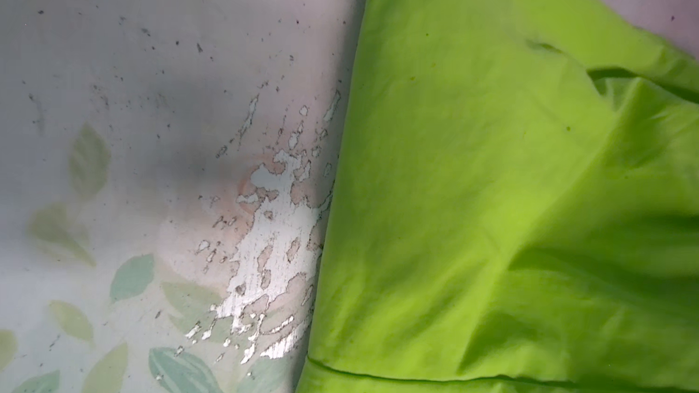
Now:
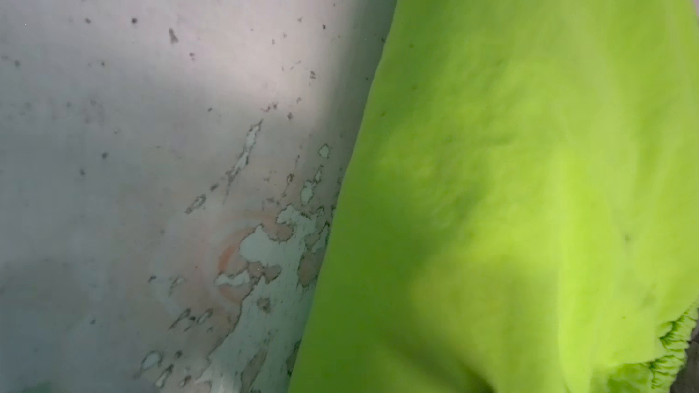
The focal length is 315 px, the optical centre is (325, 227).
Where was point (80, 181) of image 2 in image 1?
[157, 141]
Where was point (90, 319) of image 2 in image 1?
[169, 219]
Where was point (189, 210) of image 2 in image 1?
[217, 156]
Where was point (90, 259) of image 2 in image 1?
[166, 186]
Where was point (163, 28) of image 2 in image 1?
[193, 44]
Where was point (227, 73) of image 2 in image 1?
[233, 66]
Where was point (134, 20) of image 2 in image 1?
[176, 42]
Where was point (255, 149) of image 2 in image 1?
[255, 113]
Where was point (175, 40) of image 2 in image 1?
[200, 50]
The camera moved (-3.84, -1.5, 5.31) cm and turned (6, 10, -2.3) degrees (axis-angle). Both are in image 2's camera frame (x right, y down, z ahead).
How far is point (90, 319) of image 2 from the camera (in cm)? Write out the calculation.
Same point in image 1: (169, 219)
Lens distortion: small, but non-square pixels can throw off triangulation
Depth ≈ 8.6 cm
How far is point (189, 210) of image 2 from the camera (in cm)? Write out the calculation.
Same point in image 1: (217, 156)
Lens distortion: small
With the camera's turn undone = (217, 156) rotated by (-6, -10, 2.3) degrees = (156, 180)
Shift in x = 156 − 189 = -33 px
Pixels from centre = 156 − 325 = -169 px
Depth = (focal length × move right − pixels from centre × move ahead) ÷ shift = (315 × (-3.84) − (-169) × 5.31) ÷ (-33) = (-1209.6 − (-897.39)) ÷ (-33) = -312.21 ÷ (-33) = 9.5 cm
